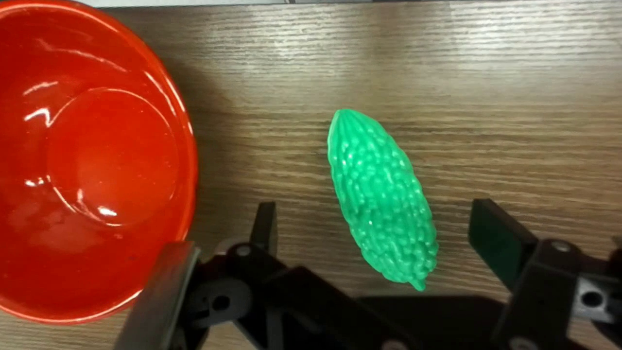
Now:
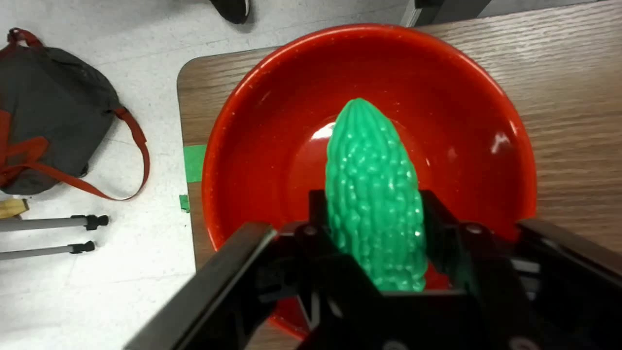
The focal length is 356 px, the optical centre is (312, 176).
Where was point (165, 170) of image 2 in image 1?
hidden
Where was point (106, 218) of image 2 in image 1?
hidden
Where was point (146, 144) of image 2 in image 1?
hidden
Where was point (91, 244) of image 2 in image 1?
hidden
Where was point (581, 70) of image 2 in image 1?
[333, 74]
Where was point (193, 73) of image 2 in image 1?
out of view
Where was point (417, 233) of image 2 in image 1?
moved
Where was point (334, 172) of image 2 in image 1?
moved
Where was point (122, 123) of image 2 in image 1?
hidden
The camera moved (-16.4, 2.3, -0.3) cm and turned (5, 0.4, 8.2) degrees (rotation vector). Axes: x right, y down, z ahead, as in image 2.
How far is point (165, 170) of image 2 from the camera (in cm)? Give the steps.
In image 1: hidden, so can't triangulate
Depth ≈ 97.9 cm
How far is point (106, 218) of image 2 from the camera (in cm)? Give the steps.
In image 1: hidden, so can't triangulate
Depth ≈ 99.6 cm
